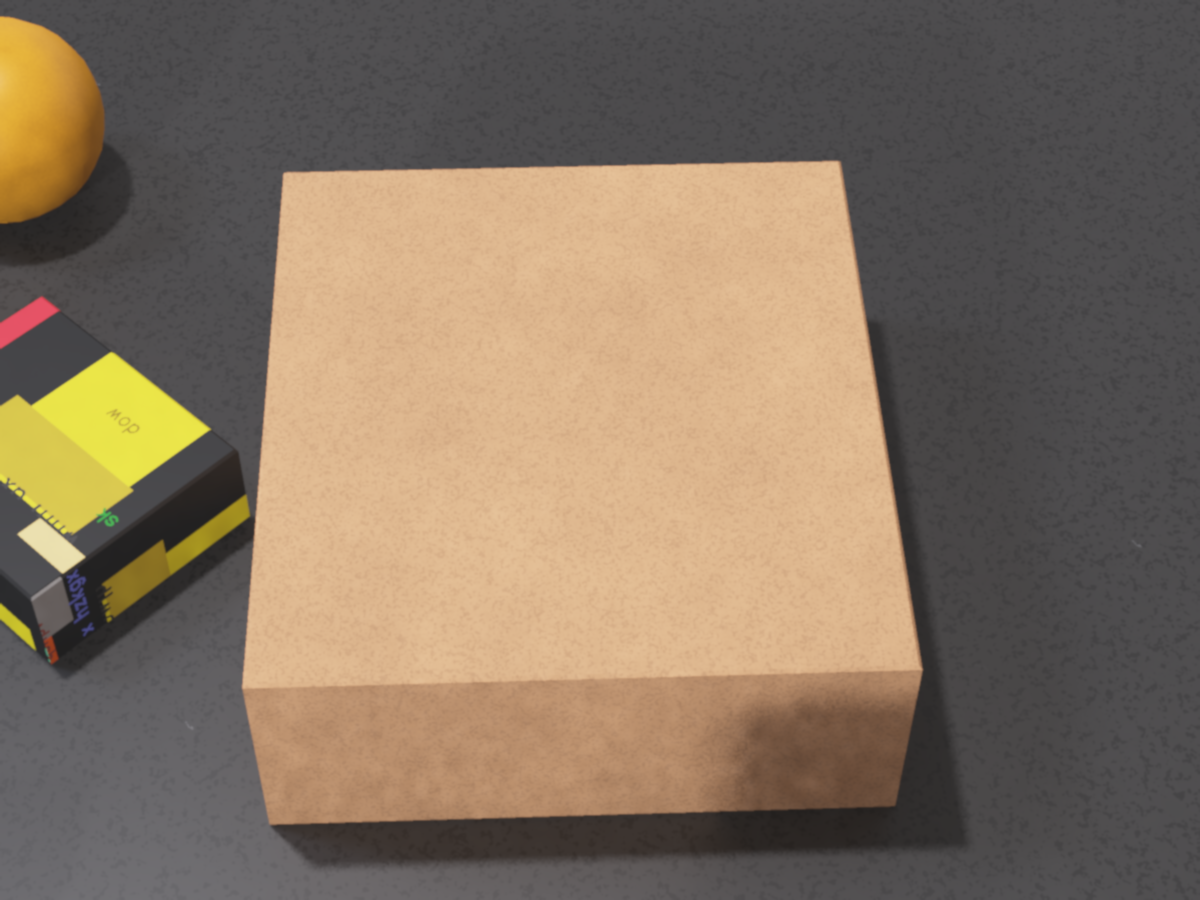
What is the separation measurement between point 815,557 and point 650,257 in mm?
108

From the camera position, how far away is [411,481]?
54.1 cm

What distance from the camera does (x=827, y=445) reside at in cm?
54.9

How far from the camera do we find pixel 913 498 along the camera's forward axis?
0.616m

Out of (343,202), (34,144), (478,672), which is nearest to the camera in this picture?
(478,672)

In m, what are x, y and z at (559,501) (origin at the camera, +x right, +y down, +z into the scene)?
(-0.010, 0.012, 0.537)

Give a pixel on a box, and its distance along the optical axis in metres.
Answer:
(96, 482), 0.581 metres

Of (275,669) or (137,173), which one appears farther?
(137,173)

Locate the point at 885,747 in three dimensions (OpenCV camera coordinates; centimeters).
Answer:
(6.8, 7.1, 53.0)

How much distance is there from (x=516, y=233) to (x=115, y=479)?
0.124 meters

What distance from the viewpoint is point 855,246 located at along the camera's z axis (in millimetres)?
681

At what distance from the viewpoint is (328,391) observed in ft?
1.837

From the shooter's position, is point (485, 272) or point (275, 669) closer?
point (275, 669)

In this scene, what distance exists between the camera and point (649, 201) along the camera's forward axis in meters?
0.606

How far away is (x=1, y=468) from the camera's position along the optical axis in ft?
1.914

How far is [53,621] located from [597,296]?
0.163 m

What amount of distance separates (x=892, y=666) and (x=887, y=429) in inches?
5.46

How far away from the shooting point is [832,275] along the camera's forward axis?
588mm
